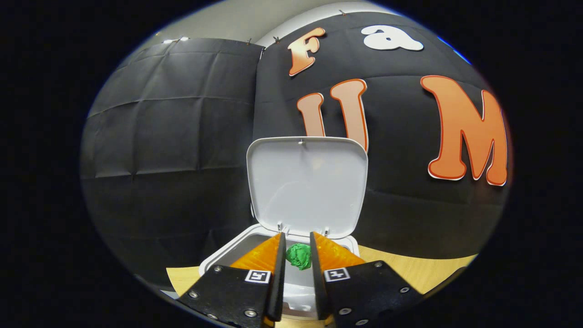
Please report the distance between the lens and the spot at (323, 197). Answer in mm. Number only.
233

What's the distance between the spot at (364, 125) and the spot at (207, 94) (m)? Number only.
0.811

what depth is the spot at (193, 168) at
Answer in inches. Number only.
25.8

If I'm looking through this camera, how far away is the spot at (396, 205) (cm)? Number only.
34.0

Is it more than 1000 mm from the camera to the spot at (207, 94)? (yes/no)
no

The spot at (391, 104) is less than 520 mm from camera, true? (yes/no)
yes

